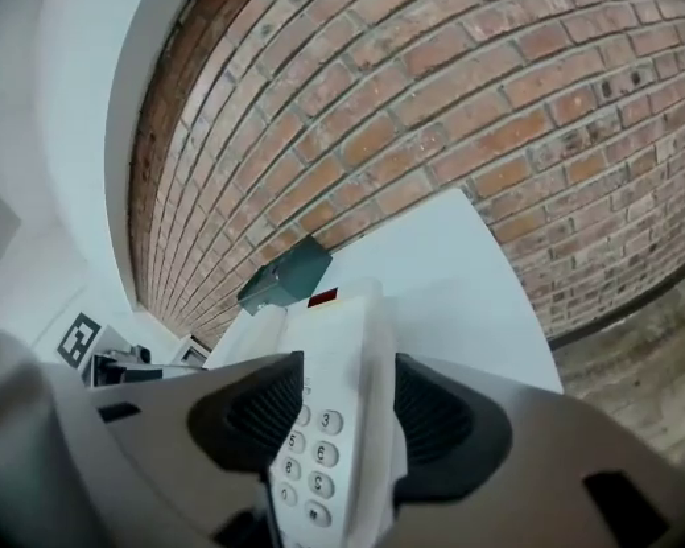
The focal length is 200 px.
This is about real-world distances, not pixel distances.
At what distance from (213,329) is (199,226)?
0.916 metres

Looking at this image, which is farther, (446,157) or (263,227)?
(263,227)

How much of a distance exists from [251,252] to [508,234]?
2.195 feet

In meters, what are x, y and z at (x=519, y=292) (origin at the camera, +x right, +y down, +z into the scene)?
(0.164, 0.020, 0.150)

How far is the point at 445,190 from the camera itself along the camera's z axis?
12.70 inches

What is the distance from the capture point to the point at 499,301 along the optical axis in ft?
0.527

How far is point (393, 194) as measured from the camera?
0.357m

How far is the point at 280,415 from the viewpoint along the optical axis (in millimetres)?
78

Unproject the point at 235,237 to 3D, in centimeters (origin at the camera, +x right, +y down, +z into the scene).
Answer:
(-32.4, -10.8, 55.7)

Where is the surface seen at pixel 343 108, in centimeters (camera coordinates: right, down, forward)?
(0.1, -28.0, 27.7)

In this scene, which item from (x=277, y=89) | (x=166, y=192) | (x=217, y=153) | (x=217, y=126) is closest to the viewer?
(x=277, y=89)

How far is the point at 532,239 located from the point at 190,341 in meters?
2.331

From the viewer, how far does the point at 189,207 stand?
1.758ft

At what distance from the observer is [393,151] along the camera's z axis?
0.304 m

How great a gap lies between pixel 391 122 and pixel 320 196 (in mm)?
201

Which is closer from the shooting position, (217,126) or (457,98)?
(457,98)

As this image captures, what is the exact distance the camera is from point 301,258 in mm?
406

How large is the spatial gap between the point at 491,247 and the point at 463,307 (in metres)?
0.080

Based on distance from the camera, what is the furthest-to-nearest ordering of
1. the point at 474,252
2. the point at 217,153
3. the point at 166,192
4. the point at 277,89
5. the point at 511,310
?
the point at 166,192 → the point at 217,153 → the point at 277,89 → the point at 474,252 → the point at 511,310

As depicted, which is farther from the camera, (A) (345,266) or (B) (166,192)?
(B) (166,192)

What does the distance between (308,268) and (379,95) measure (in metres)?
0.345

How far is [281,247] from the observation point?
530 millimetres

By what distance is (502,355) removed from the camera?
0.441 ft
